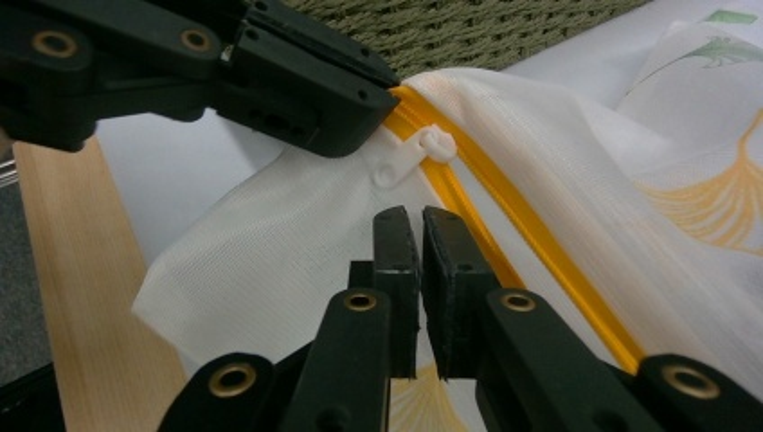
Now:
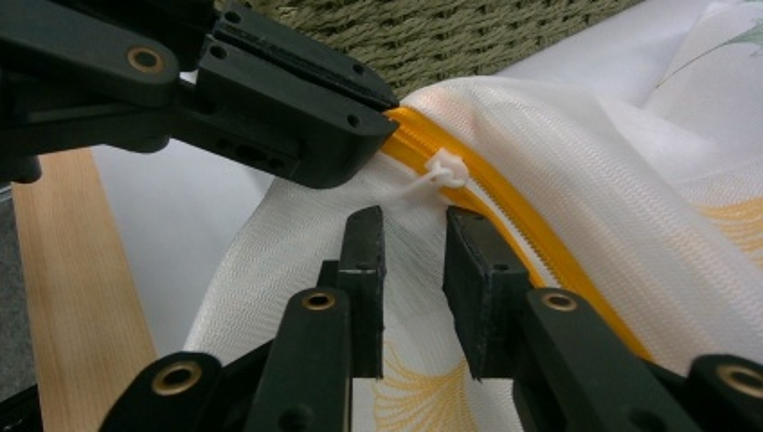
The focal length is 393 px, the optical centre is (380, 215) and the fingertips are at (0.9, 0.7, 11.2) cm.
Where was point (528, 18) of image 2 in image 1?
[511, 31]
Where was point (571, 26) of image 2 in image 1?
[550, 38]
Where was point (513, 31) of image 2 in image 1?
[497, 42]
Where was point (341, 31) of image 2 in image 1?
[340, 18]
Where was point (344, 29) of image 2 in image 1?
[343, 16]
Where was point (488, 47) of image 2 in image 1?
[475, 56]
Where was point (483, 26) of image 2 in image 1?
[470, 36]
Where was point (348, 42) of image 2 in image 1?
[348, 29]
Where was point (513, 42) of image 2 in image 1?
[498, 52]
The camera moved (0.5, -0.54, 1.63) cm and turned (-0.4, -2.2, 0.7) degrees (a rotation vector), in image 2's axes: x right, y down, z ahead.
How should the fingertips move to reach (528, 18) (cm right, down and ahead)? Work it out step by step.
Same point in image 1: (511, 31)
Lens distortion: small
Corrected for the turn = (511, 31) rotated by (0.4, 2.2, -0.7) degrees = (526, 23)
Parallax in y = 23 - 18 = 5 px, too small to triangulate
Depth ~ 21.5 cm
Right of the camera = (x - centre x) * depth / focal length = (528 - 380) * 21.5 / 393 = 8.1 cm
Down from the camera = (y - centre y) * depth / focal length = (18 - 215) * 21.5 / 393 = -10.8 cm
Offset = (right, down, depth) - fingertips = (8.1, -10.8, 21.5) - (0.9, 0.7, 11.2) = (7.2, -11.5, 10.3) cm
Between the fingers? no
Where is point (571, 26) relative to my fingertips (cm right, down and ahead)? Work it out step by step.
Same point in image 1: (550, 38)
Lens distortion: small
Corrected for the turn = (550, 38) rotated by (0.4, 2.2, -0.7) degrees = (567, 29)
Parallax in x = 567 - 571 = -4 px, too small to triangulate
Depth ~ 24.2 cm
Right of the camera ~ 11.9 cm
Down from the camera ~ -11.8 cm
Offset = (right, down, depth) - fingertips = (11.9, -11.8, 24.2) - (0.9, 0.7, 11.2) = (11.0, -12.5, 13.0) cm
Between the fingers? no
